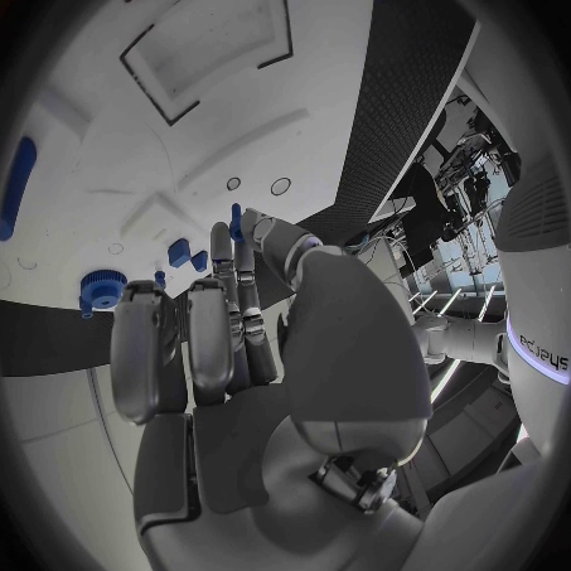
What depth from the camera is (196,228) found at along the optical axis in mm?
153

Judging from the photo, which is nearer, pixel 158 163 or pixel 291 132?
pixel 158 163

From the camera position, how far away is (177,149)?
0.271 ft

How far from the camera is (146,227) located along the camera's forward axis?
115 mm

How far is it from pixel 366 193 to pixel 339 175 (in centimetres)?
12.3

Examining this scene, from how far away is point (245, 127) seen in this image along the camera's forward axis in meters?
0.09

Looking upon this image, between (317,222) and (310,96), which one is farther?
(317,222)

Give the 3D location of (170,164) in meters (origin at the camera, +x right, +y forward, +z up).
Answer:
(-0.077, 0.089, 0.066)

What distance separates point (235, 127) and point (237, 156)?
20 millimetres

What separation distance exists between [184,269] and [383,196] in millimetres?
396

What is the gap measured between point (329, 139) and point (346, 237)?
1.271 ft

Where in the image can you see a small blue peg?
(236, 221)

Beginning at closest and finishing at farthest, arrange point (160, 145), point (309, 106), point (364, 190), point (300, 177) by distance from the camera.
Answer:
point (160, 145), point (309, 106), point (300, 177), point (364, 190)

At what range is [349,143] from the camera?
0.498ft

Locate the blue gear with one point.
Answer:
(102, 289)

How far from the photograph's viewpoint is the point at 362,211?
350 mm

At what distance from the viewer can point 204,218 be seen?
0.15 metres

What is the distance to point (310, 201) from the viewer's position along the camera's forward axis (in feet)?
0.70

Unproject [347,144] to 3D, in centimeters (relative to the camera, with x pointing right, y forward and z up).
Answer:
(6.2, 14.3, 11.3)
